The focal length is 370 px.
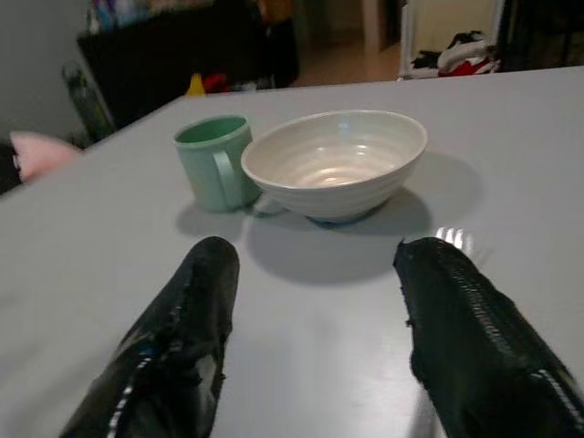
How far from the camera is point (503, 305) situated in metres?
0.067

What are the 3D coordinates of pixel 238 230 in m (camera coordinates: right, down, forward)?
(-0.053, 0.015, 0.365)

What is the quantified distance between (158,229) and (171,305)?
344mm

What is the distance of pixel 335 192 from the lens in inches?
10.78

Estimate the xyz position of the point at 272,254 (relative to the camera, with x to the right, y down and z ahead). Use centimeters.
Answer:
(-1.8, 3.4, 32.6)

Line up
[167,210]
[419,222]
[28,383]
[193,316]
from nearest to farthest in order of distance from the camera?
1. [193,316]
2. [28,383]
3. [419,222]
4. [167,210]

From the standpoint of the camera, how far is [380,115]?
0.363m

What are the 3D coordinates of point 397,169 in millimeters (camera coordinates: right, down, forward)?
(78, -34, 277)

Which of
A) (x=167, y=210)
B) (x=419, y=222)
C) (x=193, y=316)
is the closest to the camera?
(x=193, y=316)

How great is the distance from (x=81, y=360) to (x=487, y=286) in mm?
282

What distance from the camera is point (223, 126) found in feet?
1.323

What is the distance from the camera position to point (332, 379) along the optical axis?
218 mm

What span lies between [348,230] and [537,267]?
0.145 m

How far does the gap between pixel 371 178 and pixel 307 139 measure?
13.9cm

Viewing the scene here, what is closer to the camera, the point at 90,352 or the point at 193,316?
the point at 193,316

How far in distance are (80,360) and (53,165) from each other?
0.709 m

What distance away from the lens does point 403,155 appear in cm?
33.4

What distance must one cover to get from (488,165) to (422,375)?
14.05 inches

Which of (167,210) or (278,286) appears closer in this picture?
(278,286)

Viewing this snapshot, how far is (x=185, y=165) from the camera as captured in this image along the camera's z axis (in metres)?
0.365

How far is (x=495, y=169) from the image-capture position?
37.2cm

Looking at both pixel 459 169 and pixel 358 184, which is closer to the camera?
pixel 358 184

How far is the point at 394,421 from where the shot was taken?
19.2cm
